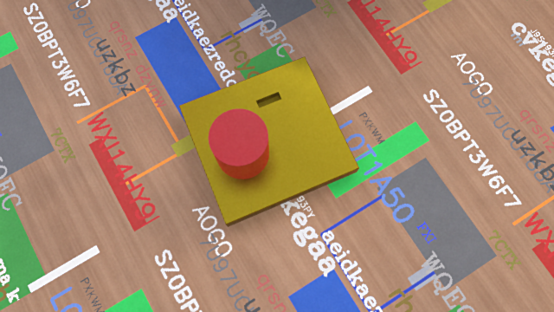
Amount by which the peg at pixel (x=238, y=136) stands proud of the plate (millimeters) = 32 mm
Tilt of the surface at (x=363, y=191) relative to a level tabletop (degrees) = 0°
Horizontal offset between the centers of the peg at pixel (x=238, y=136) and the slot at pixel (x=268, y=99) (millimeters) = 37 mm
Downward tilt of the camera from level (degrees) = 75°
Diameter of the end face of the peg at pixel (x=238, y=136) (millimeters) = 32 mm
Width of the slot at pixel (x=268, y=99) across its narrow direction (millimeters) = 5 mm
